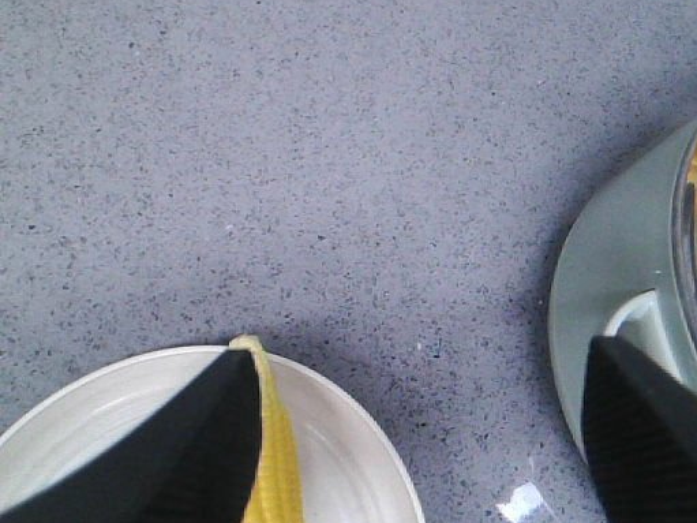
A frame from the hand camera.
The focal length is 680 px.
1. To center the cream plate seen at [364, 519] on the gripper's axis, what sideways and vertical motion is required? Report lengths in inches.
left: 0.9, down: 6.6
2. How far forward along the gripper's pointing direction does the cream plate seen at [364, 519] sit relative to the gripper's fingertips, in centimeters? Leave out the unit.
13.7
